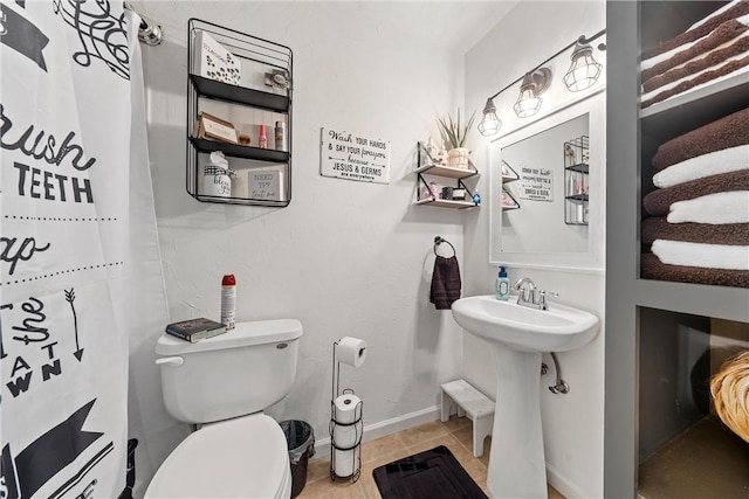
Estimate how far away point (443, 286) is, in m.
1.48
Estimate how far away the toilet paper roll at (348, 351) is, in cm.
120.1
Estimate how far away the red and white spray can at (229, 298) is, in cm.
104.6
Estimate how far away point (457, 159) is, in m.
1.50
